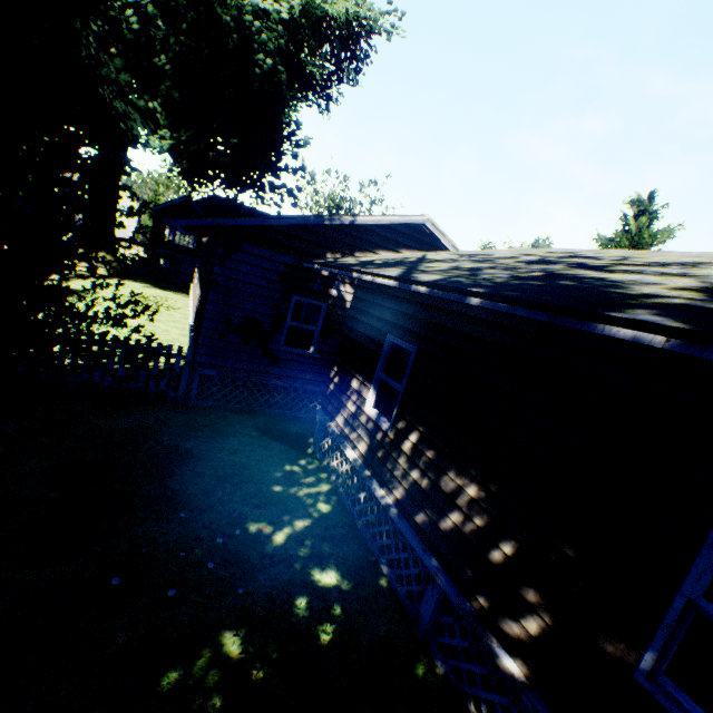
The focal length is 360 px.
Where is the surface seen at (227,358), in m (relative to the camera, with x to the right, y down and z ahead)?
(-3.46, 0.04, 9.59)

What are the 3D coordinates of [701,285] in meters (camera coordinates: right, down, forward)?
(2.99, -0.61, 3.09)

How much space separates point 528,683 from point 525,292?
3727 millimetres

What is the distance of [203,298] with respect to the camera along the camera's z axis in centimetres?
1084

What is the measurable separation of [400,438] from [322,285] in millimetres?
5604

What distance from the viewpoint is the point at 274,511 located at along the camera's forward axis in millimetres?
6426

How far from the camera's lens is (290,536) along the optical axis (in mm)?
5949

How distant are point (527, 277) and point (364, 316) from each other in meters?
4.27

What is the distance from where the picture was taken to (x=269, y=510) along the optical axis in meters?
6.41

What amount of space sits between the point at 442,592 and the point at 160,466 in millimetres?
5352

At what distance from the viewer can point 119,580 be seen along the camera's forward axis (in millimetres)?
4305

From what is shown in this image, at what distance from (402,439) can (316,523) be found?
7.55ft

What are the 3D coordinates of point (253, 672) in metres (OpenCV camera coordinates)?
(-1.09, 3.34, 3.77)

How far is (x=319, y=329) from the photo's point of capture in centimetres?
1039

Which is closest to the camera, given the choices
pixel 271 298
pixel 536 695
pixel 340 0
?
pixel 536 695

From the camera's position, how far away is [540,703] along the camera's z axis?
3.28 meters

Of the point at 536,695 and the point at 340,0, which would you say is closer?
the point at 536,695

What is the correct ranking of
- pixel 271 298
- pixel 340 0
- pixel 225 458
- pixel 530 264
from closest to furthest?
pixel 530 264, pixel 225 458, pixel 271 298, pixel 340 0

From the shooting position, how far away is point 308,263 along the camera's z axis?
8.00m

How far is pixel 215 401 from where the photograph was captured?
1027 centimetres

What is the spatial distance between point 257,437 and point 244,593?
449 cm

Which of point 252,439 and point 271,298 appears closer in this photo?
point 252,439

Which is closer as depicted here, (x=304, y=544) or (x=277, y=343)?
(x=304, y=544)
